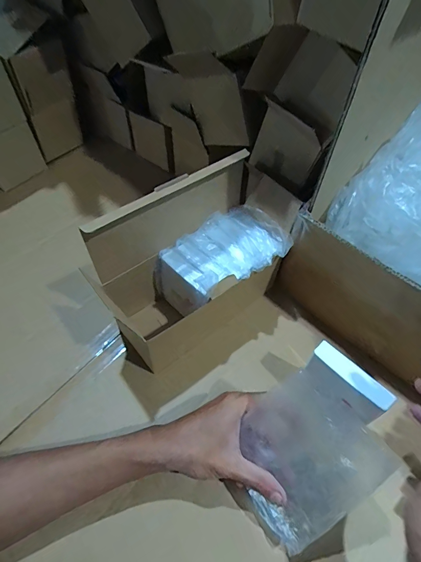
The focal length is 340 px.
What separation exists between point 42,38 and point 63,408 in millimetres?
552

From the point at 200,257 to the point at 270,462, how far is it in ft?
0.77

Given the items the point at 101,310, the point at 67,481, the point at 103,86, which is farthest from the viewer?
the point at 103,86

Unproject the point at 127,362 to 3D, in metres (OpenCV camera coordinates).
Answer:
(-0.106, 0.104, 0.432)

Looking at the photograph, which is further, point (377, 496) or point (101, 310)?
point (101, 310)

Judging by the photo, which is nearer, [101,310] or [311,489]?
[311,489]

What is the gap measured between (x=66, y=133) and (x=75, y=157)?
0.12 metres

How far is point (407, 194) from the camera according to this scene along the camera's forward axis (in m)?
0.36

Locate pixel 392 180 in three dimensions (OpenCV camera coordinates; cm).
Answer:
(19.8, -10.9, 36.7)

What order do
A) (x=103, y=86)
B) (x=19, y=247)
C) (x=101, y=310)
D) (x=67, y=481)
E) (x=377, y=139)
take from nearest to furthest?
(x=67, y=481)
(x=377, y=139)
(x=101, y=310)
(x=19, y=247)
(x=103, y=86)

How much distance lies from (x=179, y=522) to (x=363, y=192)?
402mm

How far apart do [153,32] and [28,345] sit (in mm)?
456

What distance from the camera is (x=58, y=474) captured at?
0.991 feet

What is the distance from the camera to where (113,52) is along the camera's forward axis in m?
0.66

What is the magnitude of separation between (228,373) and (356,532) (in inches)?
7.97

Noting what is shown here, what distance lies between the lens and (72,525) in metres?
0.33

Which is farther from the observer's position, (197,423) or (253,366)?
(253,366)

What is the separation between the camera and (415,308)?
356 mm

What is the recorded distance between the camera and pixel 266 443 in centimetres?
32.8

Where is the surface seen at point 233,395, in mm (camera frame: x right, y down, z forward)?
(23, 115, 340)

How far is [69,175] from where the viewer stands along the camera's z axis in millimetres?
613

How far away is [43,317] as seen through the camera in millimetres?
469

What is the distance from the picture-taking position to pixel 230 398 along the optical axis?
1.104ft
